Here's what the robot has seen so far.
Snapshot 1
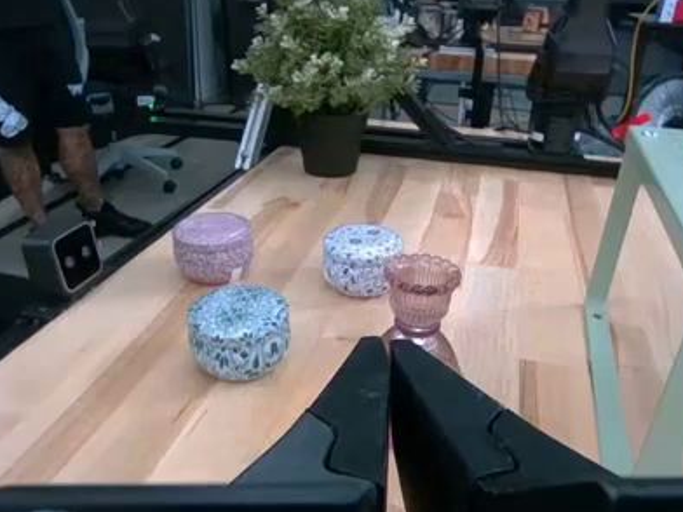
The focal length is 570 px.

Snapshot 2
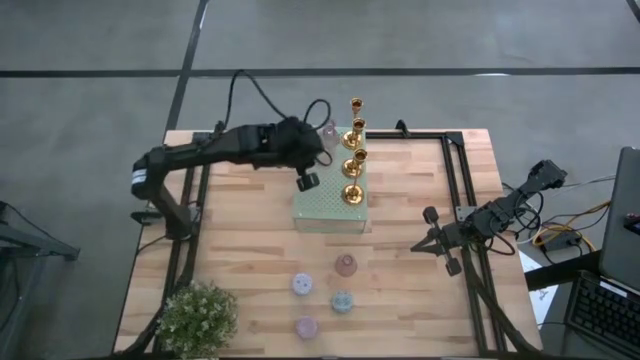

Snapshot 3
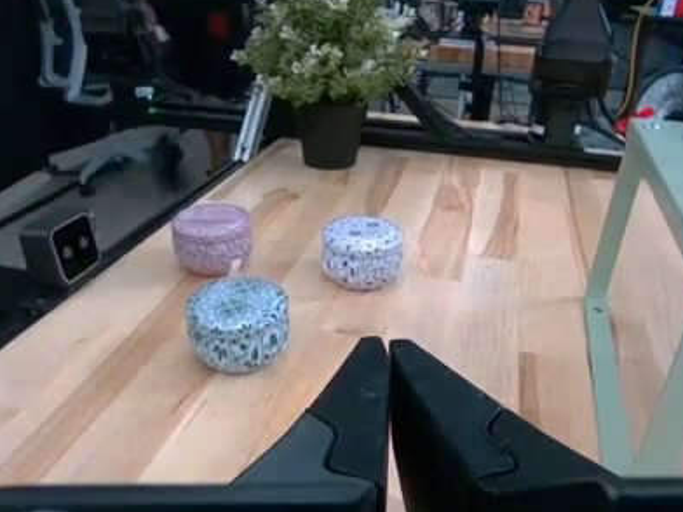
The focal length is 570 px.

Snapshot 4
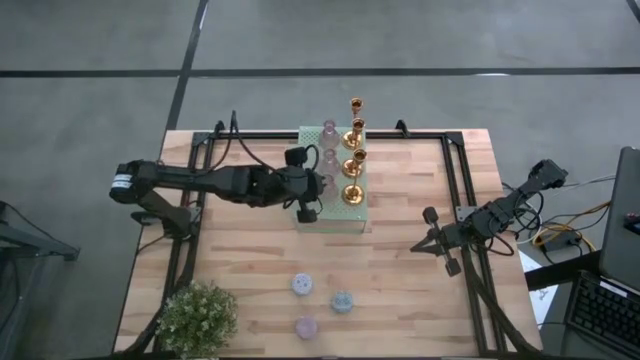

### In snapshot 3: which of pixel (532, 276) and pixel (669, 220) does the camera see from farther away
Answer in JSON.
{"result": "pixel (532, 276)"}

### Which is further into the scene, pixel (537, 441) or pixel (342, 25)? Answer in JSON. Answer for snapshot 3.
{"result": "pixel (342, 25)"}

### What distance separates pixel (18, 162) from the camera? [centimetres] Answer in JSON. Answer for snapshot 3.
{"result_cm": 299.9}

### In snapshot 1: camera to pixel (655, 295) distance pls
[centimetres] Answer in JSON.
{"result_cm": 45.1}

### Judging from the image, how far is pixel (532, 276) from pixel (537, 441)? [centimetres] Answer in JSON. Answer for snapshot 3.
{"result_cm": 41.9}

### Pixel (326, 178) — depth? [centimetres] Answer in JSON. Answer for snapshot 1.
{"result_cm": 68.6}

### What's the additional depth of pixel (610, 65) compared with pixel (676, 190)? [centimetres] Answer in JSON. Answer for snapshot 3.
{"result_cm": 40.0}

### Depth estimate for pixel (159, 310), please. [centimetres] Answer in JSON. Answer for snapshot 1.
{"result_cm": 41.7}

